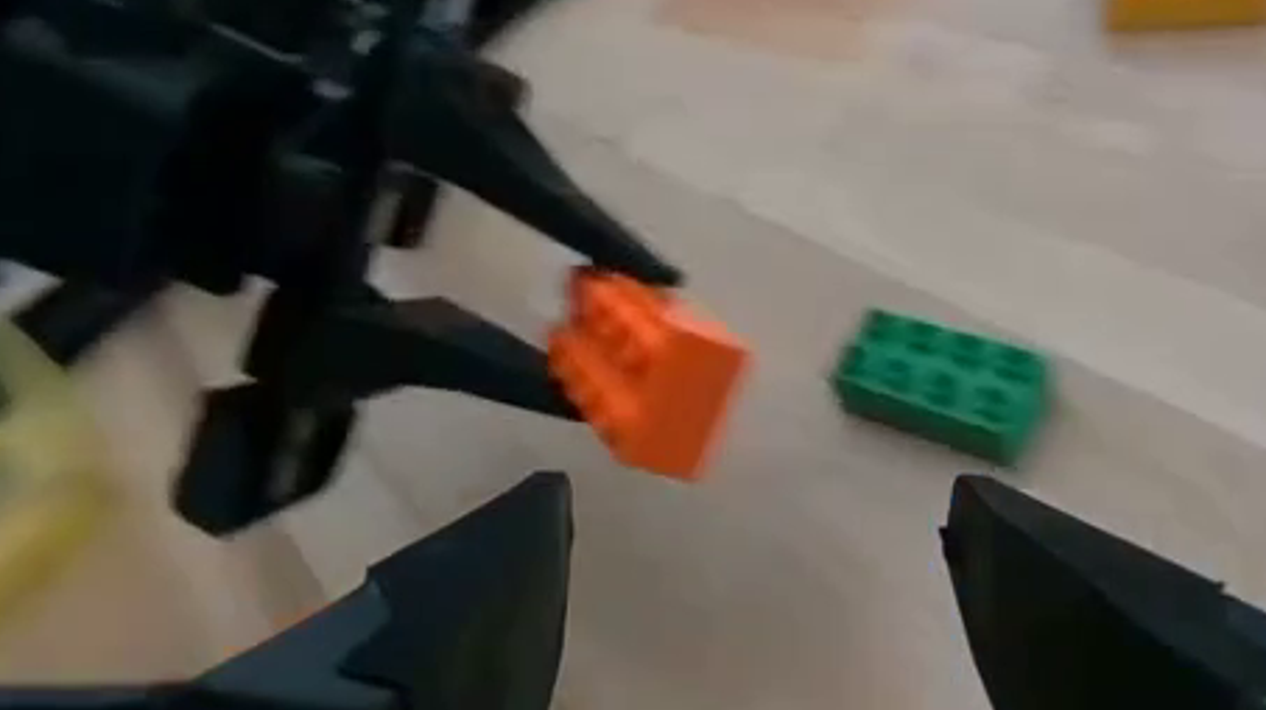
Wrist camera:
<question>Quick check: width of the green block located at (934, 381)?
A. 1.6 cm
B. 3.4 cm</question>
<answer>B. 3.4 cm</answer>
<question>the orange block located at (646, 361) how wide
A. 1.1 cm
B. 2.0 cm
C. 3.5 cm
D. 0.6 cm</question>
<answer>C. 3.5 cm</answer>
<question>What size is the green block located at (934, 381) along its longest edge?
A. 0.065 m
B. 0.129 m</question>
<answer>A. 0.065 m</answer>
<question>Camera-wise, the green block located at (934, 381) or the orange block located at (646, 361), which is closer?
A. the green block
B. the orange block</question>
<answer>B. the orange block</answer>
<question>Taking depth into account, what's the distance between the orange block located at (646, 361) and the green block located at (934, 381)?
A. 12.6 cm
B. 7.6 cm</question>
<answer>A. 12.6 cm</answer>
